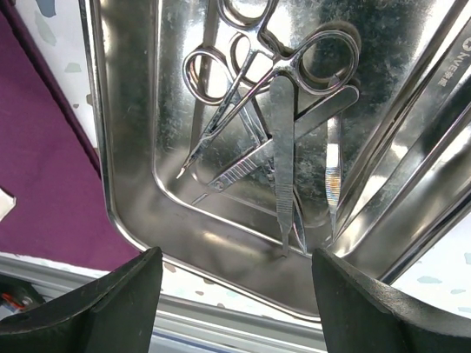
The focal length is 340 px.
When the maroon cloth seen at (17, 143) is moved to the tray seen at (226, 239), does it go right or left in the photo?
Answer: right
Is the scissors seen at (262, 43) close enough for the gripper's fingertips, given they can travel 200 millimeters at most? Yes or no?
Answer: yes
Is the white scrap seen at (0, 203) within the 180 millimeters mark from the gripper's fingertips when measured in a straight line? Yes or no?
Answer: no
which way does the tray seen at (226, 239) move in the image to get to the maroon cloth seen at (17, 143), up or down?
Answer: up
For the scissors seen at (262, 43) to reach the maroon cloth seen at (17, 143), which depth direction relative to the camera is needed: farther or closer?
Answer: farther
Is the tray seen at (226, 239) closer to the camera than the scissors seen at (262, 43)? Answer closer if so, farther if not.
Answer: farther
